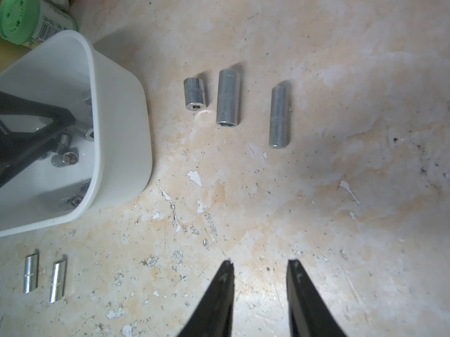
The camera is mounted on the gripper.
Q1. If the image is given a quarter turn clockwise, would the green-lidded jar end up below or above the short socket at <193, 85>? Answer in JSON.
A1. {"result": "above"}

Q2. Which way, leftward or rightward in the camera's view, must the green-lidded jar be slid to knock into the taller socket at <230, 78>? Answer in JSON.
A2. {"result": "rightward"}

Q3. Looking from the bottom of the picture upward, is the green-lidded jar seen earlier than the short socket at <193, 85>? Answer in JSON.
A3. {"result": "no"}

